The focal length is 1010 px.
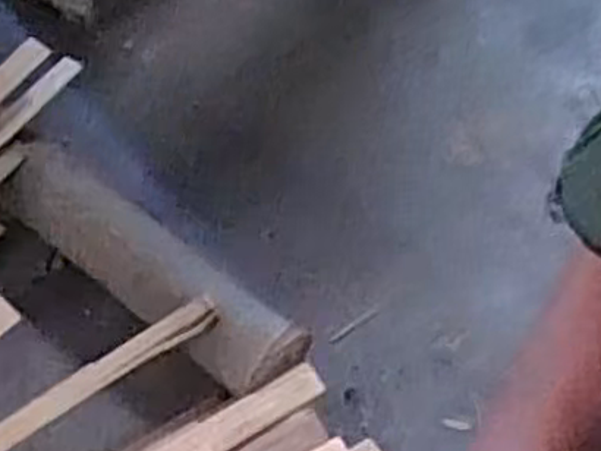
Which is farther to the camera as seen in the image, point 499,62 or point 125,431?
point 499,62

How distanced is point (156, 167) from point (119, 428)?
0.636ft

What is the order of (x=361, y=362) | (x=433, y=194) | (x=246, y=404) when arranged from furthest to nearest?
(x=433, y=194)
(x=361, y=362)
(x=246, y=404)

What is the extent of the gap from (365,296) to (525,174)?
159 millimetres

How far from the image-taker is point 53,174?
0.686 m

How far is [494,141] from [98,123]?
299 mm

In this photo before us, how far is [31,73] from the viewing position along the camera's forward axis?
0.694 meters

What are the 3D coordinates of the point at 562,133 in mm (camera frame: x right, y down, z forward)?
(197, -70, 780)

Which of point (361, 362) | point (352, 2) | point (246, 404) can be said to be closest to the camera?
point (246, 404)

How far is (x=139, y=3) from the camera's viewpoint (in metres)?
0.847

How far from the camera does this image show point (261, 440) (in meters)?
0.603

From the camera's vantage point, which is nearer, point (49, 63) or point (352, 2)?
point (49, 63)

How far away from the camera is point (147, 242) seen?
2.231 ft

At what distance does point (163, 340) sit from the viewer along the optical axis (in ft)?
2.041

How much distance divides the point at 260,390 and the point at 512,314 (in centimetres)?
18.6

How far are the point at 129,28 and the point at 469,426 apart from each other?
0.417 m

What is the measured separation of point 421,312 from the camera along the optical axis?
2.280 ft

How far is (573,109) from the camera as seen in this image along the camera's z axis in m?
0.788

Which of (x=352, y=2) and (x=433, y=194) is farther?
(x=352, y=2)

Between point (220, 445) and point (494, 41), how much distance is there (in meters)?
0.407

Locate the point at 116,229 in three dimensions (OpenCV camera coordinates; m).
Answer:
(-0.124, 0.003, 0.676)

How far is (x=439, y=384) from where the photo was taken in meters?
0.670

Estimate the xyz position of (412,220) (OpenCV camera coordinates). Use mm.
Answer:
(79, -4, 731)
